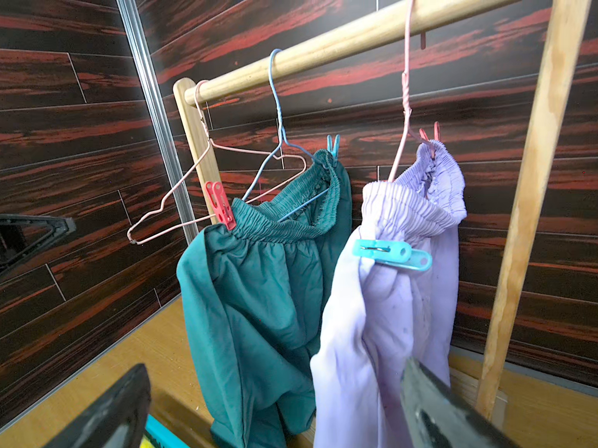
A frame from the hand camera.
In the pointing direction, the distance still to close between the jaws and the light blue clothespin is 8.3 cm.
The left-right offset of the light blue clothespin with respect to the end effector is 7.9 cm to the right.
